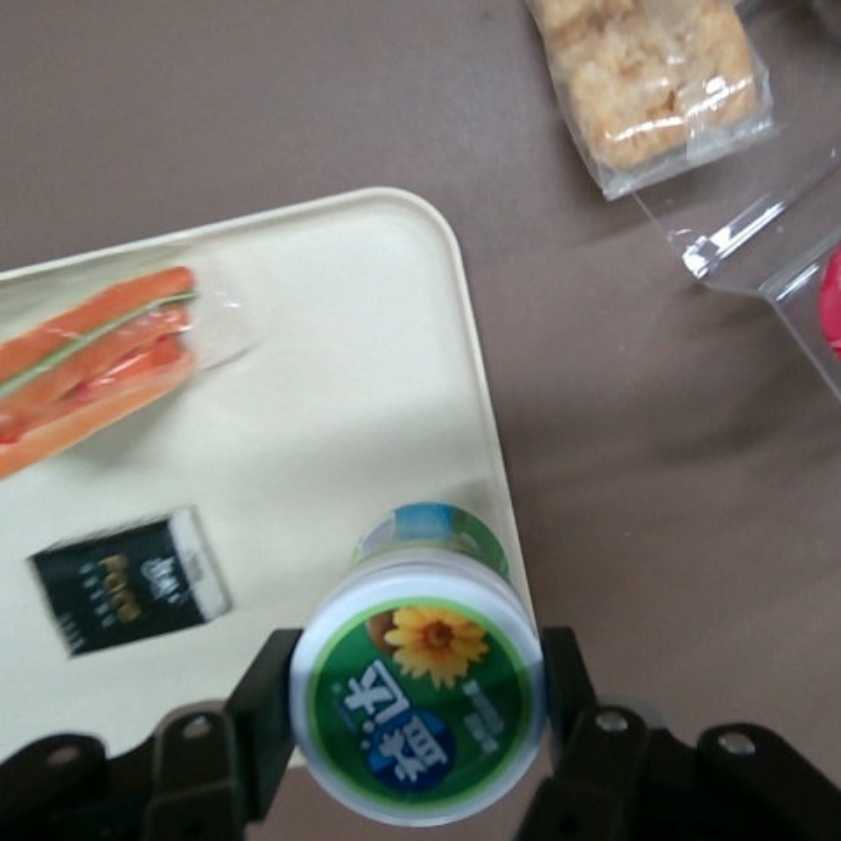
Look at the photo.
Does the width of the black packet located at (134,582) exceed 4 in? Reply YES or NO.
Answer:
NO
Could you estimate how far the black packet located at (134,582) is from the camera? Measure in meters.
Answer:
0.307
